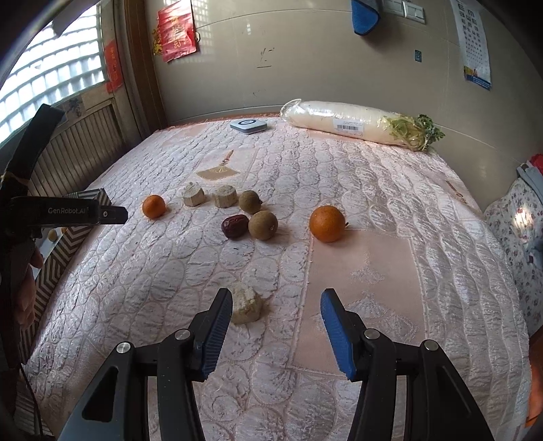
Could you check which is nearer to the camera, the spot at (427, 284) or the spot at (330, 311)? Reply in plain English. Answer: Comparing how far the spot at (427, 284) and the spot at (330, 311) are from the camera, the nearer is the spot at (330, 311).
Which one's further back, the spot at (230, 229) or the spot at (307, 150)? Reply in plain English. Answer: Between the spot at (230, 229) and the spot at (307, 150), the one lying at greater depth is the spot at (307, 150).
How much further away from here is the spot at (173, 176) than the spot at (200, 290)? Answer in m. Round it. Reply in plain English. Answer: How much farther the spot at (173, 176) is than the spot at (200, 290) from the camera: 0.15 metres.
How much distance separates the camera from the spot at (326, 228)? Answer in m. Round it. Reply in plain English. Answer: In camera coordinates, the spot at (326, 228) has a depth of 0.17 metres.
